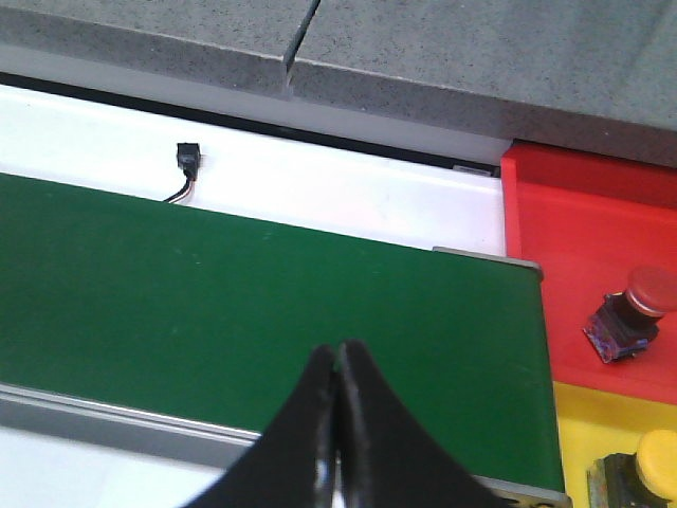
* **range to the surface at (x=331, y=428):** 8cm
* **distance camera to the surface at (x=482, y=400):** 30cm
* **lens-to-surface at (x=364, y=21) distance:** 52cm
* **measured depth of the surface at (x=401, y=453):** 7cm
